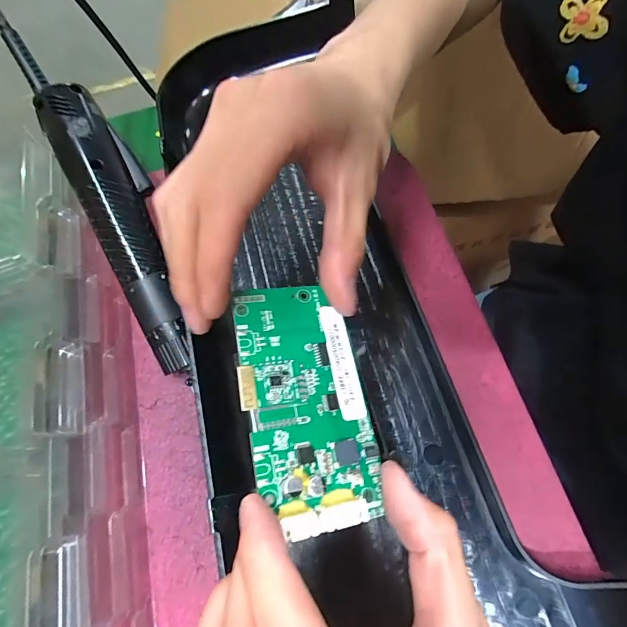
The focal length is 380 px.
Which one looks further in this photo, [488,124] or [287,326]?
[488,124]

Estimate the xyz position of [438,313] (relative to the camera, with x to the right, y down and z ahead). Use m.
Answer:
(0.084, 0.000, 0.257)

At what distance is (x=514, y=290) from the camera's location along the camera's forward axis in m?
0.432

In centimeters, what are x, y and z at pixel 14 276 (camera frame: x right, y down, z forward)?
(-20.7, -2.5, 26.4)

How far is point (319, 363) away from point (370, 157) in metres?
0.091

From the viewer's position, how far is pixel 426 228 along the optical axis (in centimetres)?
28.3

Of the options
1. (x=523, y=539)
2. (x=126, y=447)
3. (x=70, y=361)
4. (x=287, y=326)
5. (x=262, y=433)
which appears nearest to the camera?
(x=262, y=433)

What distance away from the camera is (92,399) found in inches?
8.91

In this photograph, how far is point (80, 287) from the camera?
249 mm

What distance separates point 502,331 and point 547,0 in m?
0.307

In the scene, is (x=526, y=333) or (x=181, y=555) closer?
(x=181, y=555)

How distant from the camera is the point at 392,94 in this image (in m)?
0.182

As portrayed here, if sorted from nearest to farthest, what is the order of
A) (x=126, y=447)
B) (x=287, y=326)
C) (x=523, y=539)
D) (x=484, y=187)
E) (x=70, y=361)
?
(x=287, y=326) → (x=523, y=539) → (x=70, y=361) → (x=126, y=447) → (x=484, y=187)

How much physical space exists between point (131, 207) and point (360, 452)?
20.4 cm

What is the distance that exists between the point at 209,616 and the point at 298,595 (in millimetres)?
38

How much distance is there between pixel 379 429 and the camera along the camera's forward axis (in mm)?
228

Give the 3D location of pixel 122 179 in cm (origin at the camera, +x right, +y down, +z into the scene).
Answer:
(-12.2, -8.6, 24.4)

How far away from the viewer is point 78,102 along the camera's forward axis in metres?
0.240

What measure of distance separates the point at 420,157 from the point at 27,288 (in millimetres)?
445

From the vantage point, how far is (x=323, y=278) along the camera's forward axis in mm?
165

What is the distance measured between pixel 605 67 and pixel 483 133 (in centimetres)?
23.6

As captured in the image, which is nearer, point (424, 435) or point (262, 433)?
point (262, 433)

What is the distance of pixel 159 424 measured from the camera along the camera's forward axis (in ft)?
0.823
